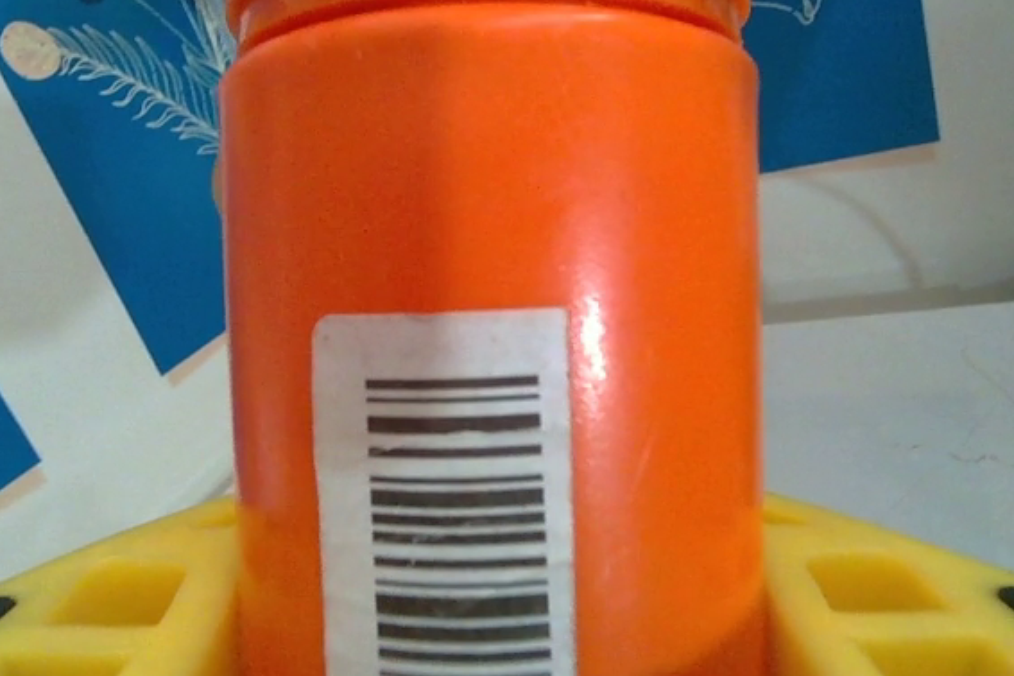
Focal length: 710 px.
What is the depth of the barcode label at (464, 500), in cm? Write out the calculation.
Actual size ~ 2.0 cm
Endpoints: (318, 505), (571, 497)
Size in pixels = sqrt((571 - 318)**2 + (505 - 497)**2) = 253 px
Distance from the camera = focal length * actual size / size in pixels = 710 * 2.0 / 253 = 5.6 cm
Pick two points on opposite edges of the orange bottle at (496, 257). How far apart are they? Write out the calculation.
Actual size ~ 4.6 cm
Endpoints: (228, 261), (757, 254)
Size in pixels = sqrt((757 - 228)**2 + (261 - 254)**2) = 529 px
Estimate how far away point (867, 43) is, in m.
0.577
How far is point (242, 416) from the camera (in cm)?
6.0
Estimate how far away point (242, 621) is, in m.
0.062
